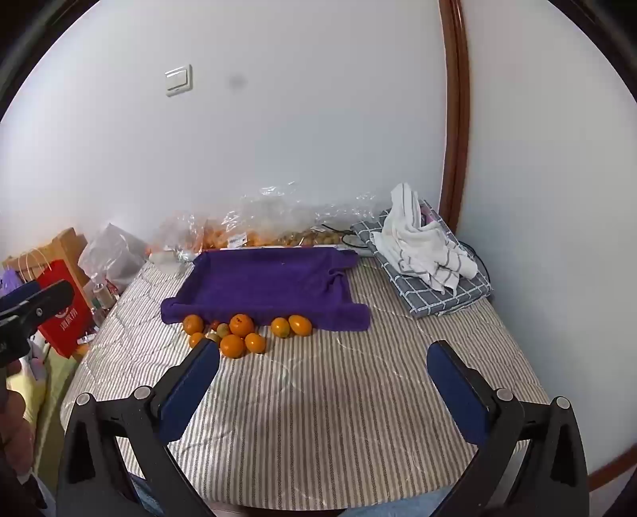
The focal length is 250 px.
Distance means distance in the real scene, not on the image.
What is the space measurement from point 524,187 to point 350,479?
0.62 meters

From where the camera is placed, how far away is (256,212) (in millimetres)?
649

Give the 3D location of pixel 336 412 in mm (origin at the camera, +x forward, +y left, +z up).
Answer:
(292, -17, -192)

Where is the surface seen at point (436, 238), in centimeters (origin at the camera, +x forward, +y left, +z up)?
(47.4, -23.6, 6.7)

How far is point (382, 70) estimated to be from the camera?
49.1 centimetres

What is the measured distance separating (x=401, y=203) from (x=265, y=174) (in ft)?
1.25

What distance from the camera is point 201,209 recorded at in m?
0.68

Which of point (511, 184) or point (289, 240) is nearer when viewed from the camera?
point (511, 184)

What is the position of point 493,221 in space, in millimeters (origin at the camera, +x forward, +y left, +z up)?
(522, -445, 128)

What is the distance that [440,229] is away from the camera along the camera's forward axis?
1.645 feet

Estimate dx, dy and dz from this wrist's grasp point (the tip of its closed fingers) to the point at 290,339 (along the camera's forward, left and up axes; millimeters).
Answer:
(273, 57, -81)

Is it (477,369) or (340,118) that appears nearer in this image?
(477,369)

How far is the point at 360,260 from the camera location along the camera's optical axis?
1.971ft

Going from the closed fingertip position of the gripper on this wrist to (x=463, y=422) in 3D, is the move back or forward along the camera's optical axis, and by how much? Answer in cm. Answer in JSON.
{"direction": "back", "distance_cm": 6.1}

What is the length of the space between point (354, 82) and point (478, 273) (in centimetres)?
58.6

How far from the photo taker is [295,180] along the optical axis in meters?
0.66

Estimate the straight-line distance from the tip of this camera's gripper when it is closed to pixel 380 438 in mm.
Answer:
231

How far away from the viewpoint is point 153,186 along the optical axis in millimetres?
611

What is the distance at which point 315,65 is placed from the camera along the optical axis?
478 mm

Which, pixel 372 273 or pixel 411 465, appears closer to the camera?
pixel 411 465

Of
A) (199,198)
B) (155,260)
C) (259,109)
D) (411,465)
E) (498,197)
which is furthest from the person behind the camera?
(199,198)

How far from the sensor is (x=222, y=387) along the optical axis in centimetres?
31.7

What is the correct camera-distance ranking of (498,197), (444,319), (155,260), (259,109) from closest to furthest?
1. (444,319)
2. (498,197)
3. (259,109)
4. (155,260)

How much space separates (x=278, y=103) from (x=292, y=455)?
740mm

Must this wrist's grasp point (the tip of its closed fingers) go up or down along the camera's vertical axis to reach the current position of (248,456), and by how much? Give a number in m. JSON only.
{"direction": "down", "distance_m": 0.198}

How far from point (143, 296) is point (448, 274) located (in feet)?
2.33

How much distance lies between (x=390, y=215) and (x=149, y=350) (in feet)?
2.11
